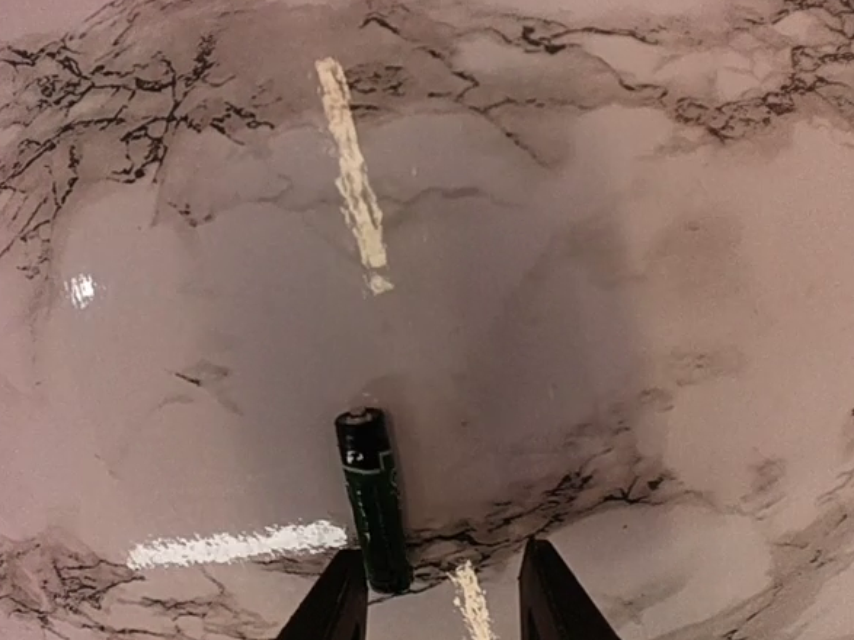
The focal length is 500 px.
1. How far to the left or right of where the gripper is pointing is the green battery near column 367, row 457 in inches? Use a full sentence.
To line the gripper up with the green battery, it needs to move 0.6 inches to the left.
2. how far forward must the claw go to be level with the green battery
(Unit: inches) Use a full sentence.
The axial distance from the jaws to the green battery is 0.4 inches.
